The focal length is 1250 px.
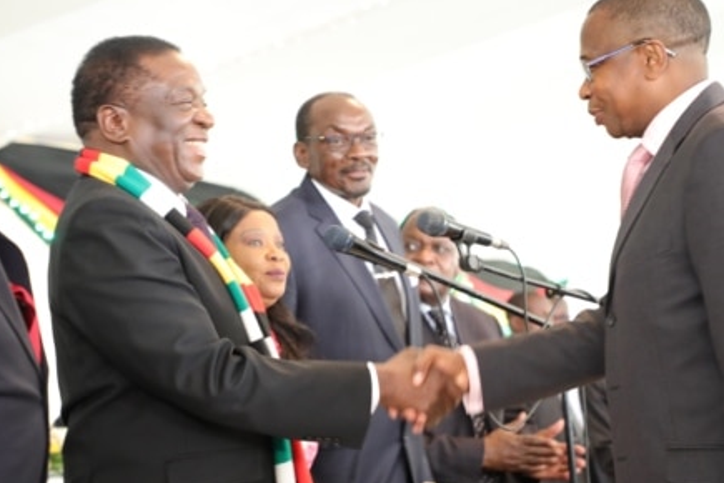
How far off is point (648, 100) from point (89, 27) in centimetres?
355

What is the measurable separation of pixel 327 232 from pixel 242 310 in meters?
0.53

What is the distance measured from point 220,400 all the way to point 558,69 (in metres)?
5.62

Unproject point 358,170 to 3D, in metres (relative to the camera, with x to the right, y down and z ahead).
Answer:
(-0.01, -0.30, 5.36)

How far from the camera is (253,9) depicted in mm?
6636

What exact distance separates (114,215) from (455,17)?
173 inches

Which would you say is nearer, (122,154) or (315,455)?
(122,154)

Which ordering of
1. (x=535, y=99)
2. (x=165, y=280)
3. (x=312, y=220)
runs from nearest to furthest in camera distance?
(x=165, y=280), (x=312, y=220), (x=535, y=99)

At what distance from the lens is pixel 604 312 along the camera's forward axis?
3383 mm

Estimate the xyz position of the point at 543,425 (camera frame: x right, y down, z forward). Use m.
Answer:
(0.98, 0.99, 6.77)

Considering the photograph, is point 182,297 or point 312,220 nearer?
point 182,297

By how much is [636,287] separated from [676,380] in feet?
0.85

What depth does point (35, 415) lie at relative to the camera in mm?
2664

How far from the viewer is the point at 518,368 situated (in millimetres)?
3774

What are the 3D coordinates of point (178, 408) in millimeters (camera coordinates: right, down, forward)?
(-471, 430, 3199)

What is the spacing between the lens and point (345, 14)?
6.94m

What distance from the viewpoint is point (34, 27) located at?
602cm

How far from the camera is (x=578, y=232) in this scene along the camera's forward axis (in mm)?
10051

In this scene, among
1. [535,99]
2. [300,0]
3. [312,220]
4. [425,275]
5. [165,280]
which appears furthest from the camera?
[535,99]

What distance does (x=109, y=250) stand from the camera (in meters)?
3.22

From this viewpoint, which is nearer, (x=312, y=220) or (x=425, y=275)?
(x=425, y=275)

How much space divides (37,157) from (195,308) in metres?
4.36

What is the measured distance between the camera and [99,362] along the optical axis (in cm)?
324
